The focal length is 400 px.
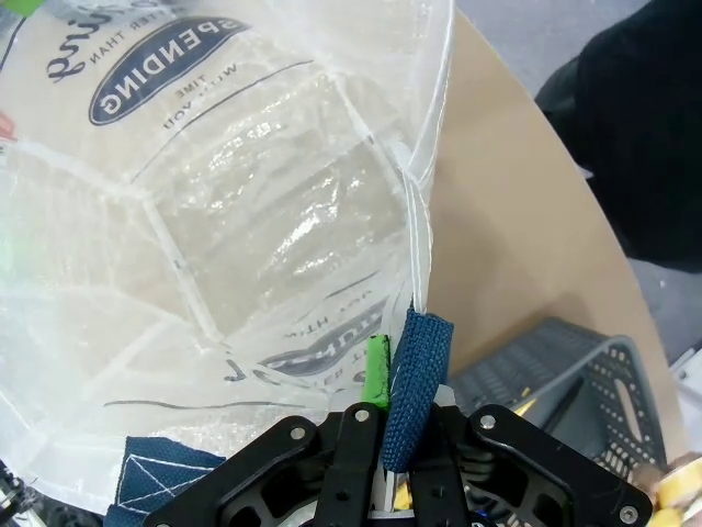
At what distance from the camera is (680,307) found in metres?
1.184

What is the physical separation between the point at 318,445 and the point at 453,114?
1.134 feet

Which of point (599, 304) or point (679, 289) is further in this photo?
point (679, 289)

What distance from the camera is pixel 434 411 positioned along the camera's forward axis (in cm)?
10.4

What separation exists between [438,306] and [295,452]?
0.300 meters

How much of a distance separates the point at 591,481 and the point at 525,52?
4.244ft

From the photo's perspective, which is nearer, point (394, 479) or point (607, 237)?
point (394, 479)

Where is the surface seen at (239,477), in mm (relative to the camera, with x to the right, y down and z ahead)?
(-25, 47, 83)

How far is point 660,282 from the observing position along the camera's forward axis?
1.187m

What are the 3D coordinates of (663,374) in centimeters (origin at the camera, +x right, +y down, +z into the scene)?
(35.8, 11.2, 33.9)

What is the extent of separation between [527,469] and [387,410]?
0.041 meters

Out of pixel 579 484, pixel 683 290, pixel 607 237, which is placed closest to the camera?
pixel 579 484

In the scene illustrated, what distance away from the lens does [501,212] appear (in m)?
0.357

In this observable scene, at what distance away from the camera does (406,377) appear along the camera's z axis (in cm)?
10.4

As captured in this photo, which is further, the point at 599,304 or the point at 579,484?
the point at 599,304

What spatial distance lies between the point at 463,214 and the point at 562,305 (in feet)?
0.441

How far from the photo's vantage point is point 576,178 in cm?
34.2

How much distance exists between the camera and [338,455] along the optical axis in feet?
0.294

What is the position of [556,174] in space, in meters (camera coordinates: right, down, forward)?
(0.206, -0.098, 0.345)

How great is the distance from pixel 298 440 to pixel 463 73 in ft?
1.232

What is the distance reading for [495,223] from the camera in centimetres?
35.9

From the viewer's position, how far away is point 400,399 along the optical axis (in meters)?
0.101

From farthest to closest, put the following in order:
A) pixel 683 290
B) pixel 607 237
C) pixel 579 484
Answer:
pixel 683 290 → pixel 607 237 → pixel 579 484
